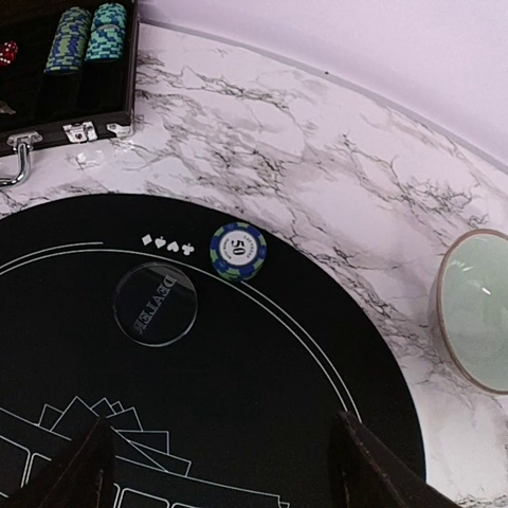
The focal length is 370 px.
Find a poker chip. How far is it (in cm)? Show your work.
Pixel: (238, 243)
Edges: (238, 222), (238, 282)
Size in pixels = 282 − 222 = 60 px
Physical size ≈ 4.3 cm
Distance from the camera = focal length × physical size ÷ size in pixels = 370 × 4.3 ÷ 60 = 26.5 cm
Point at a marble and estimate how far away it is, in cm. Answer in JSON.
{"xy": [254, 138], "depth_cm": 32.2}
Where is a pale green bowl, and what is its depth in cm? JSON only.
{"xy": [489, 301], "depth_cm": 23.5}
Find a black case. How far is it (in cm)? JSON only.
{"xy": [56, 106], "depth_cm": 30.4}
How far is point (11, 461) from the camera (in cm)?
21.0
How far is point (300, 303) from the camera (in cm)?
26.2
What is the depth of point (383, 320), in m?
0.260
